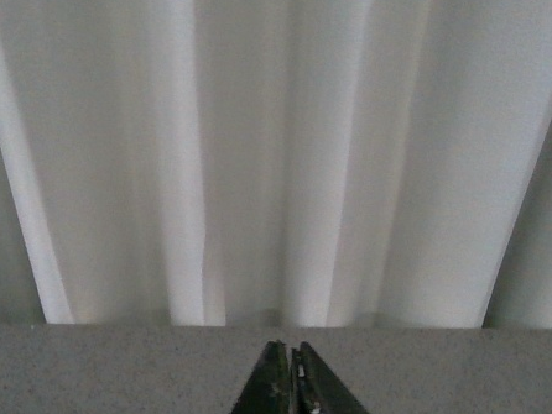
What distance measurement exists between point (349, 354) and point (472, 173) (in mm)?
230

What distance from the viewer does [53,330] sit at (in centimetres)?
55.7

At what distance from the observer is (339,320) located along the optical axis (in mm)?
597

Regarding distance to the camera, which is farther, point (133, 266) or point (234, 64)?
point (133, 266)

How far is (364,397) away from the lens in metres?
0.49

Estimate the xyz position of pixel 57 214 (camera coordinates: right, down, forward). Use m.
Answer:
(-0.227, 0.007, 0.497)

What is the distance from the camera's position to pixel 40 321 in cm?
61.8

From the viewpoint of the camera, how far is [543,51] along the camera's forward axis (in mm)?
434

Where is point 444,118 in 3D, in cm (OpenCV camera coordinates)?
(16.2, -8.5, 49.8)

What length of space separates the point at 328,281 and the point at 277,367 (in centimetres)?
47.1

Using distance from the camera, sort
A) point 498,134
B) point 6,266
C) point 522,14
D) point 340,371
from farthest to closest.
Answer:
point 6,266 > point 340,371 > point 498,134 > point 522,14

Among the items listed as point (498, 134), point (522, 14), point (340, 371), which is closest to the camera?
point (522, 14)

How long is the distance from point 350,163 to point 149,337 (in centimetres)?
30.0

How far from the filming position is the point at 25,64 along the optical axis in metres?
0.42

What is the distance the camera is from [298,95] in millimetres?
486

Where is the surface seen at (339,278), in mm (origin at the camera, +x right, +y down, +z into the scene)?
(71, 81, 556)

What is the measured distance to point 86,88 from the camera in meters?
0.47

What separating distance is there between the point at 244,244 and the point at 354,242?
0.12 meters

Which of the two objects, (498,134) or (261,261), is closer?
(498,134)

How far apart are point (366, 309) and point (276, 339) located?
134mm

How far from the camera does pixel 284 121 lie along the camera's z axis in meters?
0.50

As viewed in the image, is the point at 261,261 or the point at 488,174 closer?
the point at 488,174

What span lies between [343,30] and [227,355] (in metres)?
0.35
